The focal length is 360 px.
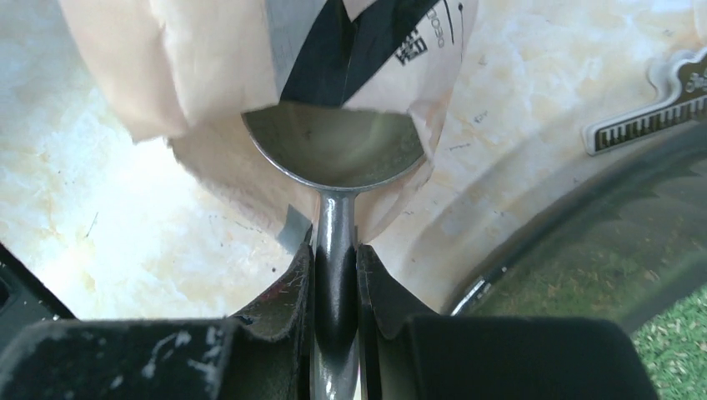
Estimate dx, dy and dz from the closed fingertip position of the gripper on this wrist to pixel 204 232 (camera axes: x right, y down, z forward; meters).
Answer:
(-0.103, 0.001, 0.108)

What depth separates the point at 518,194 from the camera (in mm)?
248

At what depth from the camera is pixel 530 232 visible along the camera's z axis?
7.47 inches

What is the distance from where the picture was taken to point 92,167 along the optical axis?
256mm

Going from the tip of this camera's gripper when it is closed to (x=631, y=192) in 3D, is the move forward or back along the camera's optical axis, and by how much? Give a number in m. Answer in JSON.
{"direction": "forward", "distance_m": 0.029}

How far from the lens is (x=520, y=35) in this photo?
0.789ft

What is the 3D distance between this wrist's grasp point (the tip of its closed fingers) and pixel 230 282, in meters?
0.144

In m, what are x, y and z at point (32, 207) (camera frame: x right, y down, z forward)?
(-0.234, 0.004, 0.259)

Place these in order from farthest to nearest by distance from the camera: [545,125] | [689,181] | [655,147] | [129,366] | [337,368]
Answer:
[545,125], [655,147], [689,181], [337,368], [129,366]

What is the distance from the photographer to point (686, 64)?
0.721ft

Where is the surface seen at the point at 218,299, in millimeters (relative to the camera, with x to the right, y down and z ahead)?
(-98, 70, 260)

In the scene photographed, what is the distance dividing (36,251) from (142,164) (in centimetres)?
10.4

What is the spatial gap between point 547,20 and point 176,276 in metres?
0.313

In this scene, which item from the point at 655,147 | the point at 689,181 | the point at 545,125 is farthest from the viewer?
the point at 545,125

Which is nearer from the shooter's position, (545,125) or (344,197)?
(344,197)

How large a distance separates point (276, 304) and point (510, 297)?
0.139 meters

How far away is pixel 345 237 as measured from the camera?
12.8cm

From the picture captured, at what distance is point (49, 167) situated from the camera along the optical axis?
25.7 centimetres

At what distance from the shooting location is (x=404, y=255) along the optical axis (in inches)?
9.99

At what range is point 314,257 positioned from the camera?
13.2 centimetres

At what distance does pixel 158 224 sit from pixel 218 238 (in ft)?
0.147

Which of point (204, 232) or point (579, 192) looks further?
point (204, 232)

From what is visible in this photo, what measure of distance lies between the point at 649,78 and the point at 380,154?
8.83 inches

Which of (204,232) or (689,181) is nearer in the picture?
(689,181)

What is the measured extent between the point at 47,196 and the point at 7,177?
3.1cm

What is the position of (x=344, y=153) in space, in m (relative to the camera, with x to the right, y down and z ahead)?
(-0.003, -0.018, 0.136)

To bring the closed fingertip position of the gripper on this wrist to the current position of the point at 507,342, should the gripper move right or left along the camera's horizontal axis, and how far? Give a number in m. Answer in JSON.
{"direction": "right", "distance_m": 0.018}
